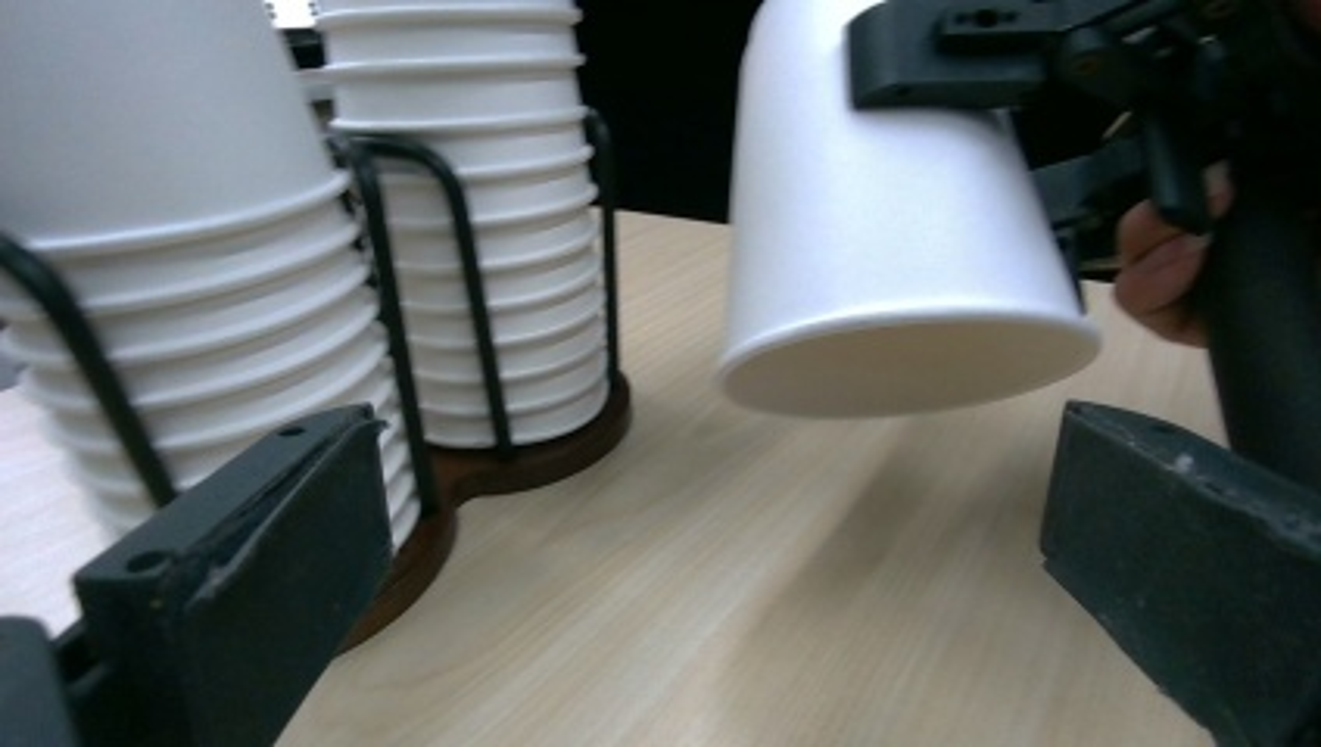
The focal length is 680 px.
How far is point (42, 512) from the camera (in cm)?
26.4
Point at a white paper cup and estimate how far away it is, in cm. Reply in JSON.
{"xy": [456, 32], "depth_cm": 19.6}
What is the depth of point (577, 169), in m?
0.239
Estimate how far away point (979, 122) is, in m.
0.151
